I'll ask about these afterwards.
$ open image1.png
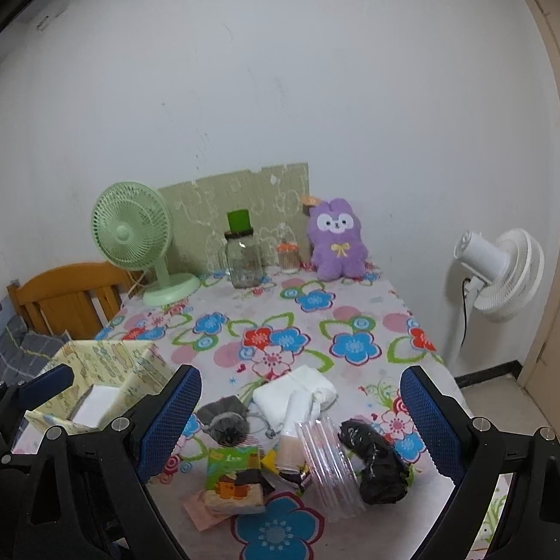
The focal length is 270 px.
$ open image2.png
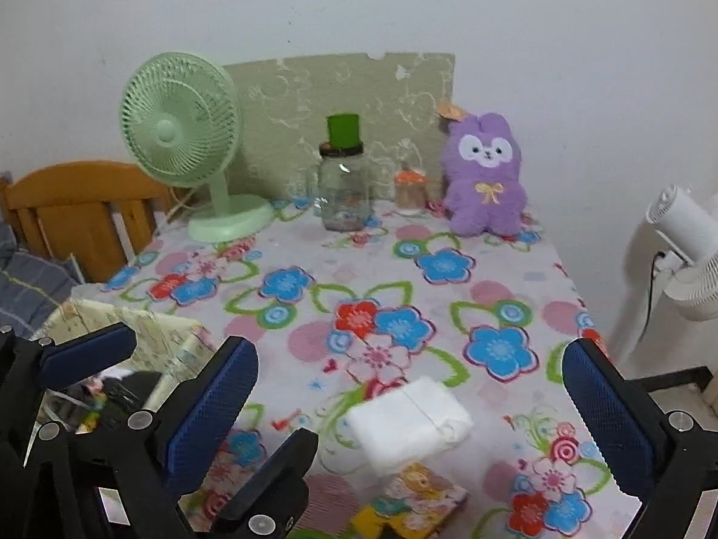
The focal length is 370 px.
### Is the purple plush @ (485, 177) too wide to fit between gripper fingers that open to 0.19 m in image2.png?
Nope

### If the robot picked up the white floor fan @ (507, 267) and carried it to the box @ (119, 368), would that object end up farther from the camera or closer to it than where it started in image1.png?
Closer

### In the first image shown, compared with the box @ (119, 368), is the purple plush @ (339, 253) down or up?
Up

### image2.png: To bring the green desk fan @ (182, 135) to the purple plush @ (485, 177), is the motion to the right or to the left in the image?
Right

